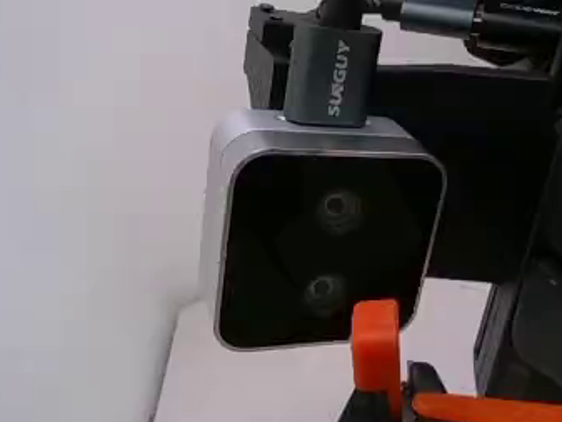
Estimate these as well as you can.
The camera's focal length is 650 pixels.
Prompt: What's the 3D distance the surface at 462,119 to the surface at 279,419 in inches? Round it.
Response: Approximately 25 inches

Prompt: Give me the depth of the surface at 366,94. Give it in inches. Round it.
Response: Approximately 5 inches

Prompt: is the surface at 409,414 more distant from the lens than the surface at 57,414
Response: No

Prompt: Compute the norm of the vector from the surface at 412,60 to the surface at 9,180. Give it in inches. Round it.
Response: Approximately 21 inches

